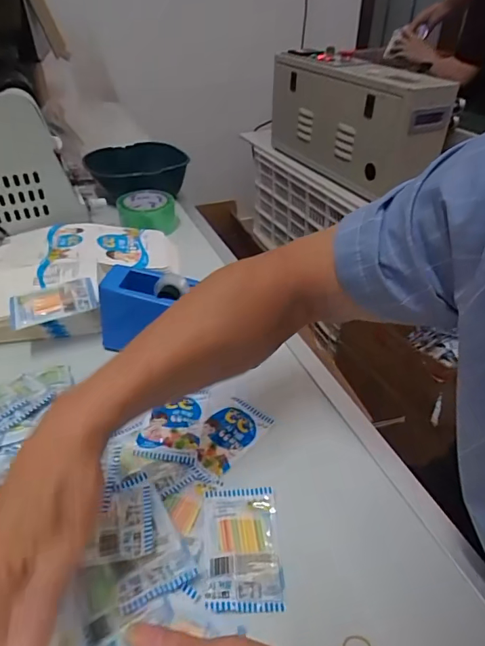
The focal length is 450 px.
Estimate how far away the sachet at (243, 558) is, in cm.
37.8
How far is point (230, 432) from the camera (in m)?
0.47
